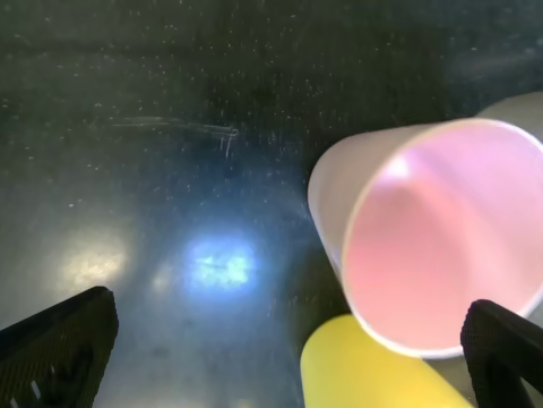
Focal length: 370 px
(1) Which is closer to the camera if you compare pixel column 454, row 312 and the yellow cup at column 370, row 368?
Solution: Pixel column 454, row 312.
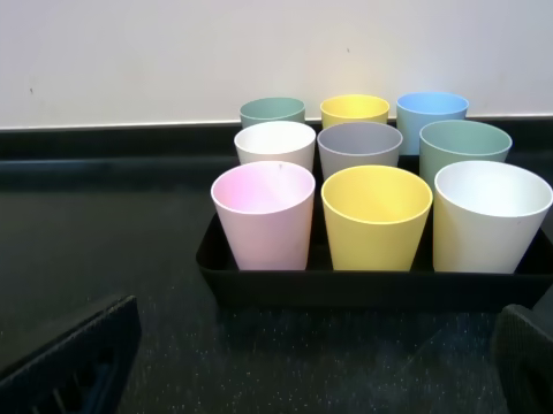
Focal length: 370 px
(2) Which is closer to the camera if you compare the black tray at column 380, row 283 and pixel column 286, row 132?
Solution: The black tray at column 380, row 283.
